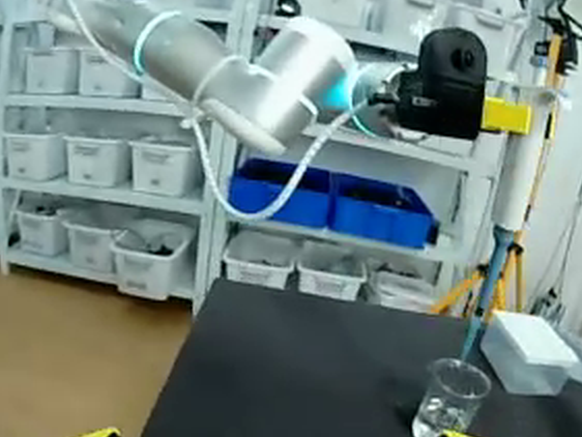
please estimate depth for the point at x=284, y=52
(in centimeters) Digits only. 48.7
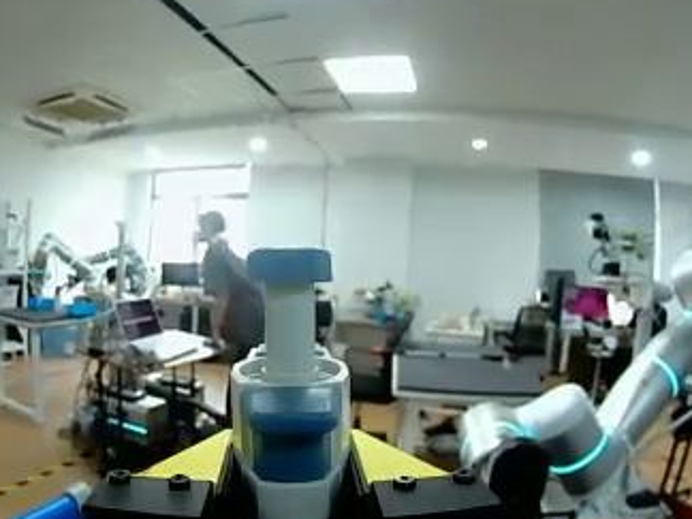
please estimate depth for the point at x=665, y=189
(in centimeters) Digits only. 477.5
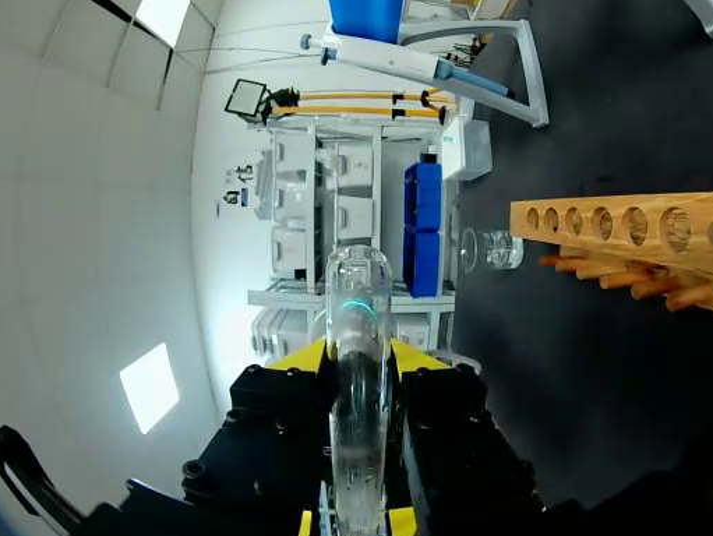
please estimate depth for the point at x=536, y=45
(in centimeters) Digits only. 25.2
